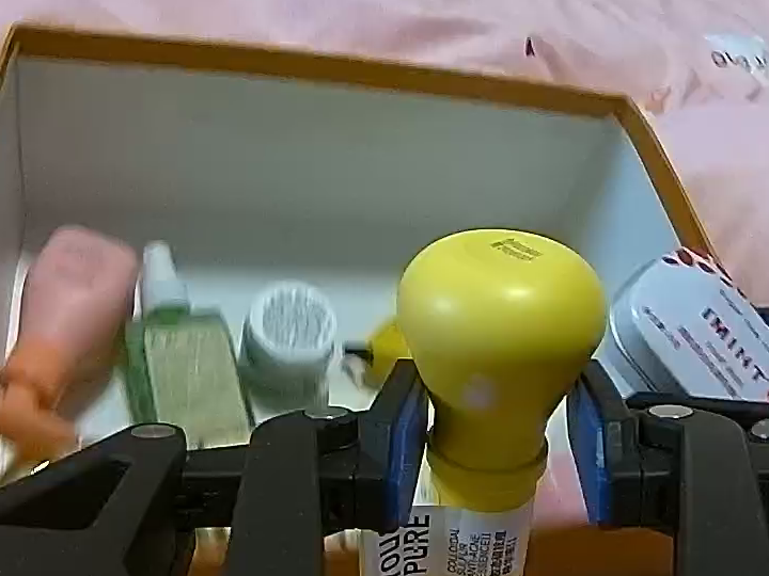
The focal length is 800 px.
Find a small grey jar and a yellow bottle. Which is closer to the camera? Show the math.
Small grey jar: pixel (287, 332), depth: about 32.6 cm
Yellow bottle: pixel (499, 320), depth: about 12.5 cm
Depths: 12.5 < 32.6
Answer: yellow bottle
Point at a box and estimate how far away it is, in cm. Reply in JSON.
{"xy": [1, 141], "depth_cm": 27.2}
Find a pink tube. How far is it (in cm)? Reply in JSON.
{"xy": [71, 320], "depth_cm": 27.9}
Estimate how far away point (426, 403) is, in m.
0.137
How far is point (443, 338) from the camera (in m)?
0.126
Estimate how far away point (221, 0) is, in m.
0.558
